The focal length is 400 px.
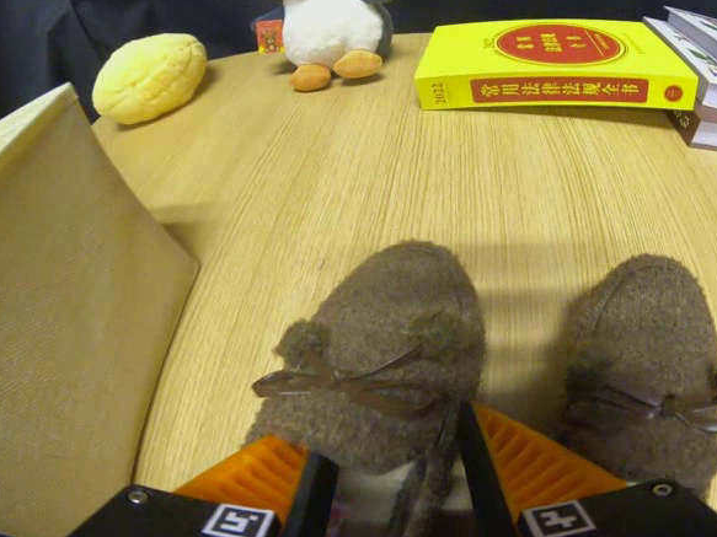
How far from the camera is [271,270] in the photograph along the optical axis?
0.910 feet

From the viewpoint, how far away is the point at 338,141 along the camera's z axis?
35.4cm

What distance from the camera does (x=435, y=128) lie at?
338mm

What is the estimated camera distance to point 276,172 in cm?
34.5

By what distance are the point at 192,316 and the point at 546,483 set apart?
24.8 centimetres

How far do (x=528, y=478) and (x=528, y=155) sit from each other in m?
0.29

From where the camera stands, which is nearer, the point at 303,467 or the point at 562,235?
the point at 303,467

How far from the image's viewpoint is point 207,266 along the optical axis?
0.29m

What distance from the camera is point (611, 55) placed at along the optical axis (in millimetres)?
271

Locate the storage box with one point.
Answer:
(35,321)

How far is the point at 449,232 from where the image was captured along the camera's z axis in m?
0.26

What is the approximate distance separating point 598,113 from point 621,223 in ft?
0.54

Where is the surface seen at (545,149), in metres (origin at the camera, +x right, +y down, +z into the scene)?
(0.153, -0.113, 0.295)

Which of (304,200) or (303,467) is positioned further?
(304,200)

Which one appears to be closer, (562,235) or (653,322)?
(653,322)

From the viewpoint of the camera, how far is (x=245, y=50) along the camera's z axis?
0.70 m

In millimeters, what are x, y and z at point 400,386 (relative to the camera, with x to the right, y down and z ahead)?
(13, 46, 130)

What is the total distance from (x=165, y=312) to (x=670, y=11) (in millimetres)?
704
